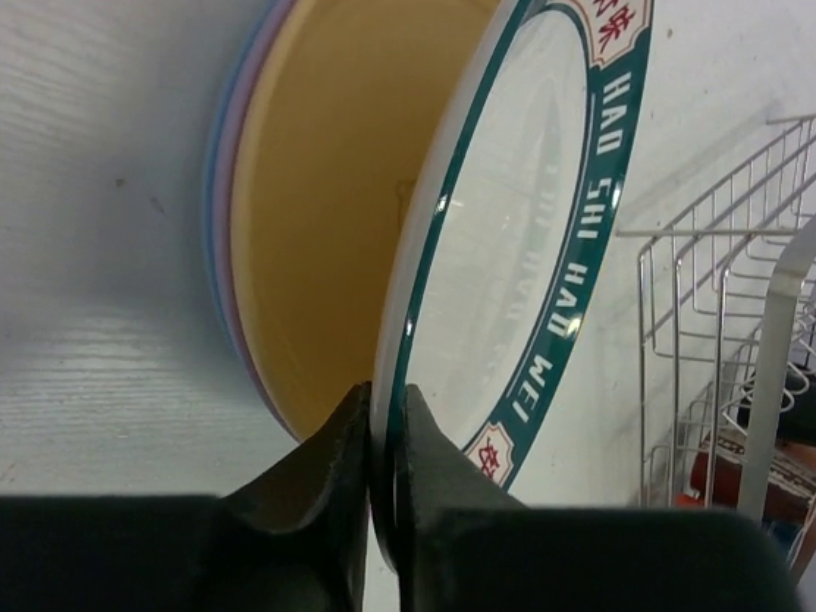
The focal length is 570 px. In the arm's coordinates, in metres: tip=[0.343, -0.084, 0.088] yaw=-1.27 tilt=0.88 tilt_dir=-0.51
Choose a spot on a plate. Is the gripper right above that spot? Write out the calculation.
Plate: at (372, 49)
Where the gripper would land: (302, 377)
Error right in the image: about 0.036 m
Error up in the image: about 0.098 m
Image right, in the arm's axes = (cos(yaw), sin(yaw)) = (cos(-1.27), sin(-1.27)) = (0.296, -0.955)
Image up, in the arm's axes = (-sin(yaw), cos(yaw)) = (0.955, 0.296)
Move = error right * image right + error up * image up = 0.036 * (0.296, -0.955) + 0.098 * (0.955, 0.296) = (0.104, -0.005) m
New position = tip + move = (0.343, -0.084) + (0.104, -0.005) = (0.447, -0.089) m
Distance to move = sqrt(0.104^2 + (-0.005)^2) = 0.104 m
Lined up (within 0.02 m)? 0.104 >= 0.02, so no
